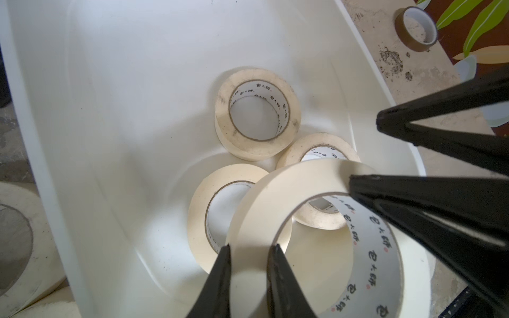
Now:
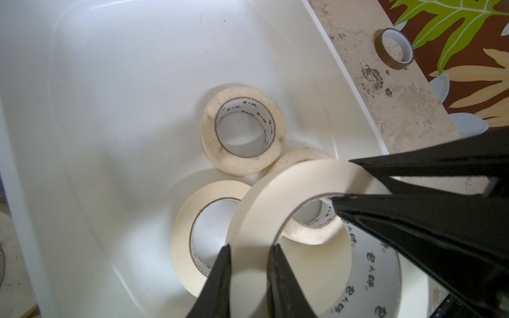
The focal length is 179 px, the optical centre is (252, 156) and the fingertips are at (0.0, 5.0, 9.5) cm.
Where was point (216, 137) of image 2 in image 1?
[230, 120]
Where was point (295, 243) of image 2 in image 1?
[309, 229]
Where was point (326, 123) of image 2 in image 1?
[343, 106]
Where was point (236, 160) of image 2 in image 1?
[250, 144]
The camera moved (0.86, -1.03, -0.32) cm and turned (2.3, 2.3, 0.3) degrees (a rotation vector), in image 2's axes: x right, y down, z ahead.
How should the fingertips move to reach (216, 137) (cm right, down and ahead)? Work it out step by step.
In image 1: (230, 120)
Lens distortion: small, but non-square pixels can throw off triangulation
Depth by eye ≈ 21.8 cm
Right of the camera ≈ -4.4 cm
Down from the camera ≈ -2.1 cm
From the fingertips = (right, down, depth) - fingertips = (-4.4, -2.1, 21.8) - (0.0, 5.0, 9.5) = (-4.4, -7.1, 12.3) cm
Between the fingers? no
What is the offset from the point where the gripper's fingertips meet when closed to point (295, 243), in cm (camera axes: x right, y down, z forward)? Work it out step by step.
In image 1: (309, 229)
Lens distortion: small
Without the rotation = (309, 229) rotated by (-2.3, -2.3, -0.3) degrees = (302, 236)
Disparity in x = 302 - 295 = 7 px, too small to triangulate
Depth by eye ≈ 24.3 cm
Right of the camera ≈ 5.8 cm
Down from the camera ≈ 11.2 cm
From the fingertips = (right, down, depth) - fingertips = (5.8, 11.2, 24.3) - (0.0, 5.0, 9.5) = (5.8, 6.2, 14.8) cm
Between the fingers? no
